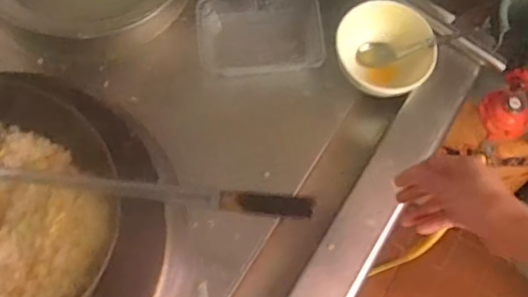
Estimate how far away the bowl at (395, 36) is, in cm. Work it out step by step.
Edges: (334, 47), (437, 47)
Real size ≈ 14.3 cm
Apparent size = 437 - 334 = 103 px
Focal length ≈ 620 px
Distance from the camera = focal length * real size / apparent size = 620 * 14.3 / 103 = 86.1 cm
